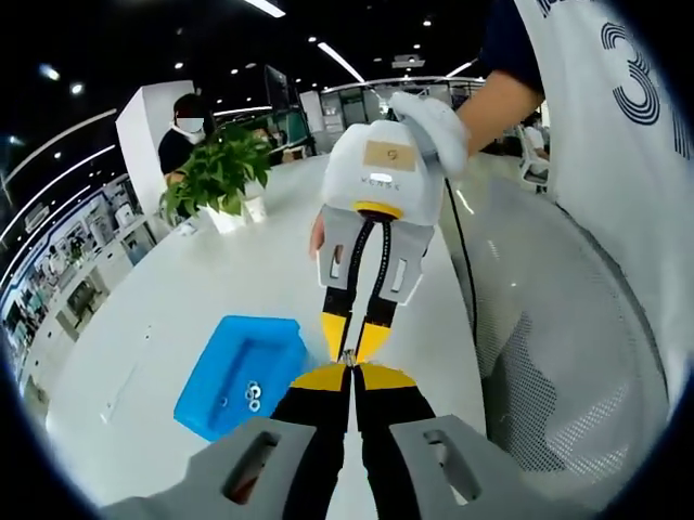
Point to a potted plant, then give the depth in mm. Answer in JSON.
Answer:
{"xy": [218, 174], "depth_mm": 482}

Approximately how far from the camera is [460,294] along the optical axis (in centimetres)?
30.5

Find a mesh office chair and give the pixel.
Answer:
[564, 359]

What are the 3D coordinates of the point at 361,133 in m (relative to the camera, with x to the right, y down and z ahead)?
(0.005, -0.065, 0.104)

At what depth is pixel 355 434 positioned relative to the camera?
18.0cm

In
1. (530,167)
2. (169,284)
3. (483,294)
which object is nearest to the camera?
(483,294)

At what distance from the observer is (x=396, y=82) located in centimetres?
443.9

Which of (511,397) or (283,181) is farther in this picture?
(283,181)

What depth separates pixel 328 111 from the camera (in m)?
5.10

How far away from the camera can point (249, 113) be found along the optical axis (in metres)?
4.17

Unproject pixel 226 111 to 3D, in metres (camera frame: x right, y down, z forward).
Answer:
(-2.924, -3.526, 3.903)

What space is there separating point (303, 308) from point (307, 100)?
642.1cm

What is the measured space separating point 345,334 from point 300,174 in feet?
3.69

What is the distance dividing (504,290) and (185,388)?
414mm

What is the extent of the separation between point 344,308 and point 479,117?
235mm

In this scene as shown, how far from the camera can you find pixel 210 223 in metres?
0.81

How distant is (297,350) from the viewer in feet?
0.82

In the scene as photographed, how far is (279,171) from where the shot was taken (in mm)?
1398

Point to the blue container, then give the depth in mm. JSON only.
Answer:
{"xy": [233, 349], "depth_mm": 278}
